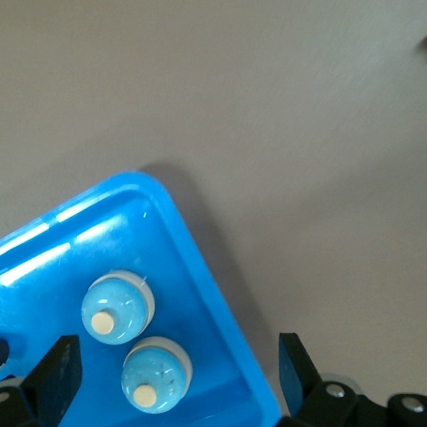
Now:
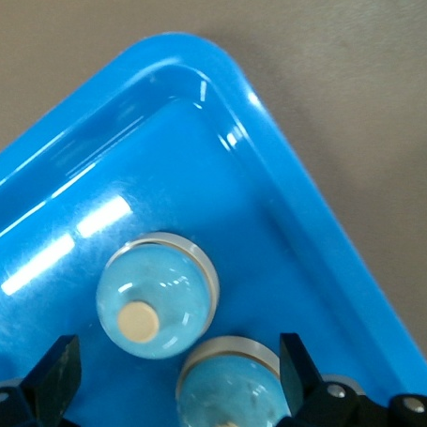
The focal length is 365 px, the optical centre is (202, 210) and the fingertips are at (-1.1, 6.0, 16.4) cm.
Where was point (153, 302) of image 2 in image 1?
[113, 313]
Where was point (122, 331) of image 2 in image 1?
[93, 327]
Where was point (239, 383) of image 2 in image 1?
[158, 364]
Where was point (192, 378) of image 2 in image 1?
[132, 358]
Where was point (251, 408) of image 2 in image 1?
[161, 378]
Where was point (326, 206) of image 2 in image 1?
[208, 274]
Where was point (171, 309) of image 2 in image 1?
[123, 317]
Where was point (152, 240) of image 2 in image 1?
[117, 276]
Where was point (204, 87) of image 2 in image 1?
[150, 201]
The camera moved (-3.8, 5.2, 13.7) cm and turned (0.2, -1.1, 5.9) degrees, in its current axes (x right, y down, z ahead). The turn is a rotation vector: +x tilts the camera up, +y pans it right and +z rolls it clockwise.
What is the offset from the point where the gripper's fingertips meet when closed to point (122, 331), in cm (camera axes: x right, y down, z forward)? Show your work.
In image 1: (93, 327)
Lens distortion: small
Corrected for the turn = (93, 327) rotated by (-0.2, 1.1, -5.9) degrees = (113, 338)
Parallax in x = 113 - 122 = -9 px, too small to triangulate
Depth by eye ≈ 17.3 cm
Right of the camera = (x - centre x) * depth / focal length = (122 - 202) * 17.3 / 365 = -3.8 cm
Down from the camera = (y - centre y) * depth / focal length = (331 - 210) * 17.3 / 365 = 5.7 cm
From the fingertips = (right, down, depth) - fingertips = (-3.8, 5.7, 17.3) - (-1.1, 6.0, 16.4) = (-2.7, -0.3, 0.9) cm
If I closed now, would that point be between the fingertips? maybe
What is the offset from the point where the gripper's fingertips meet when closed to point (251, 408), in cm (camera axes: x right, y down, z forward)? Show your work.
In image 1: (161, 378)
Lens distortion: small
Corrected for the turn = (161, 378) rotated by (-0.2, 1.1, -5.9) degrees = (186, 382)
Parallax in x = 186 - 251 = -65 px
Pixels from centre = 186 - 202 = -16 px
Depth = (focal length * move right - pixels from centre * move ahead) / parallax = (365 * (-3.8) - (-16) * 13.7) / (-65) = (-1387 - (-219.2)) / (-65) = -1167.8 / (-65) = 18.0 cm
Right of the camera = (x - centre x) * depth / focal length = (251 - 202) * 18.0 / 365 = 2.4 cm
Down from the camera = (y - centre y) * depth / focal length = (408 - 210) * 18.0 / 365 = 9.8 cm
From the fingertips = (right, down, depth) - fingertips = (2.4, 9.8, 18.0) - (-1.1, 6.0, 16.4) = (3.5, 3.8, 1.6) cm
If I closed now, would that point be between the fingertips? no
